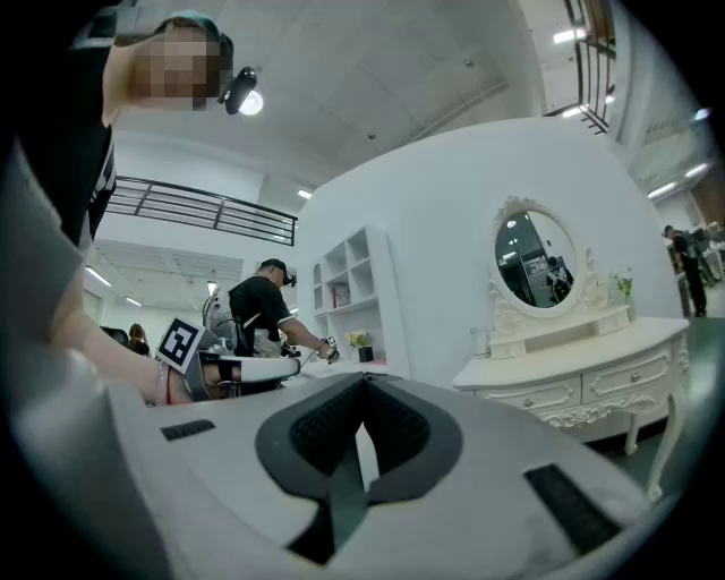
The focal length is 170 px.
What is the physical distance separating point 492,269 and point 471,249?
8.31 inches

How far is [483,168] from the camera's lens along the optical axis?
94.8 centimetres

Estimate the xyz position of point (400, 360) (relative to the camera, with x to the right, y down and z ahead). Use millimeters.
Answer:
(265, 555, 1188)

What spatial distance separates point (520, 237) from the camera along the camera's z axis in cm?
79.4

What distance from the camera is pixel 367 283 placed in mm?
1530

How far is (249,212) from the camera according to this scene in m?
2.848

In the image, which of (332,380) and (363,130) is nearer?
(332,380)

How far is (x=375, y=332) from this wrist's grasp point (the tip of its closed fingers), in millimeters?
1394

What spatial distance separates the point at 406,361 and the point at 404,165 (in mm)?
1812

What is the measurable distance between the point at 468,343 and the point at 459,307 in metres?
0.243

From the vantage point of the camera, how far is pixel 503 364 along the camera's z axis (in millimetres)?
624

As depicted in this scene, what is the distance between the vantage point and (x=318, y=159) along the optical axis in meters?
3.846

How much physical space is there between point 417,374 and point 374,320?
1.876 ft

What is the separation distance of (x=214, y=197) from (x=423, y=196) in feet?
12.125

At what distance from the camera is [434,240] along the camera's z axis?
121.8 cm

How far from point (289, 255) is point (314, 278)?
1.574 meters

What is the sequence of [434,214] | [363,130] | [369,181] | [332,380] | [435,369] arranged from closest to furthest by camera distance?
[332,380] → [435,369] → [434,214] → [369,181] → [363,130]

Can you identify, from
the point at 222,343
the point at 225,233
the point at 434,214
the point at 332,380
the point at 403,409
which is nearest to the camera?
the point at 403,409

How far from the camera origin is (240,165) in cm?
321.4

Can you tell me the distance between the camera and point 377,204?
1.707 m

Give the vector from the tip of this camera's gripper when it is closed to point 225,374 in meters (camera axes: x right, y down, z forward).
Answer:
(-0.166, 0.058, 0.058)

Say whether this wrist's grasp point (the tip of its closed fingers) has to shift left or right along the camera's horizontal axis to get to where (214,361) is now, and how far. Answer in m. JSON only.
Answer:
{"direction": "left", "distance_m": 0.178}

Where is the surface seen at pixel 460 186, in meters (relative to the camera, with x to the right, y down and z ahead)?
(0.723, -0.751, 1.082)

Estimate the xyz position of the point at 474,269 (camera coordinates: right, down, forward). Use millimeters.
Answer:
(710, -109, 995)

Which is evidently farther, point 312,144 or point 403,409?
point 312,144

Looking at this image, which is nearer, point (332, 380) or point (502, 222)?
point (332, 380)

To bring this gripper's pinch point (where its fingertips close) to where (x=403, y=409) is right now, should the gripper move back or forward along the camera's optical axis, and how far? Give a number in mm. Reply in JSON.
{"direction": "back", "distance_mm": 41}
